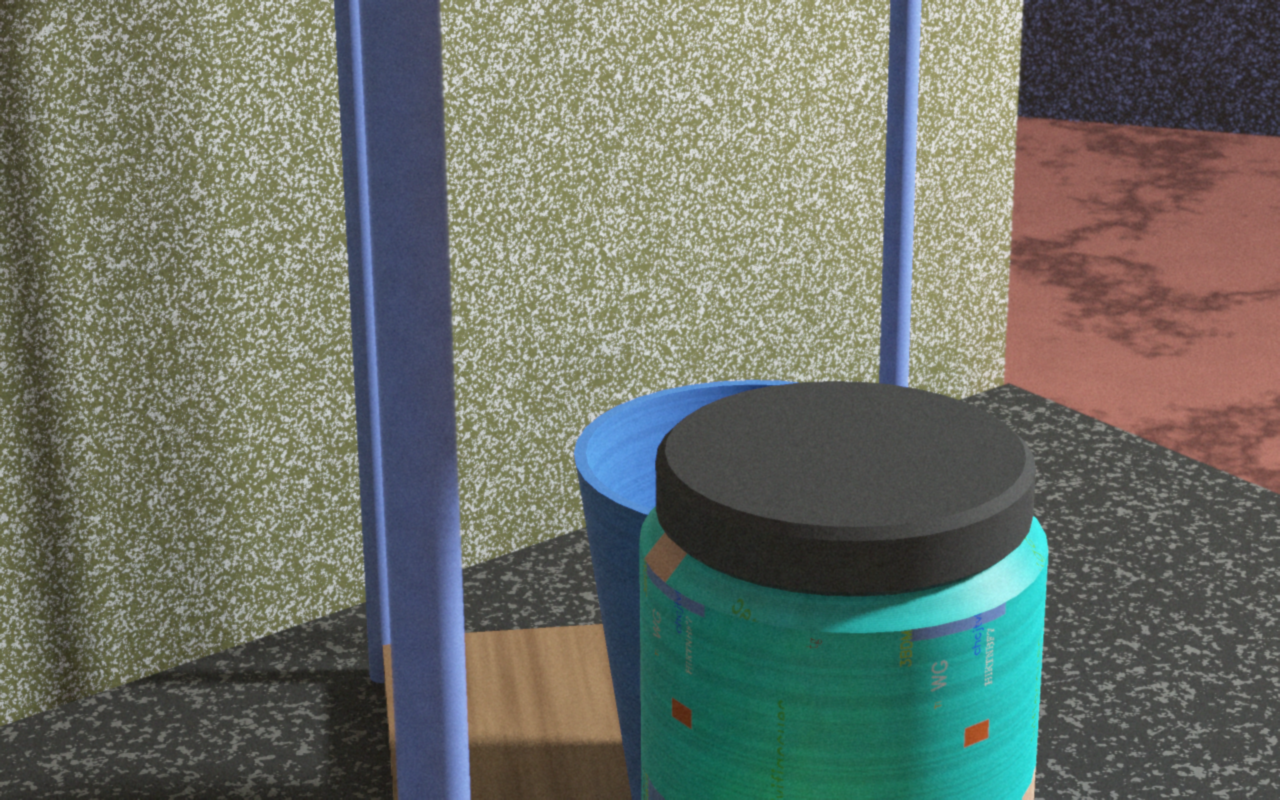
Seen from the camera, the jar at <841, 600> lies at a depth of 51.1 cm.
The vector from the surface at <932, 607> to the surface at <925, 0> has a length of 44.9 cm.
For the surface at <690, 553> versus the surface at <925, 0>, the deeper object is the surface at <925, 0>.
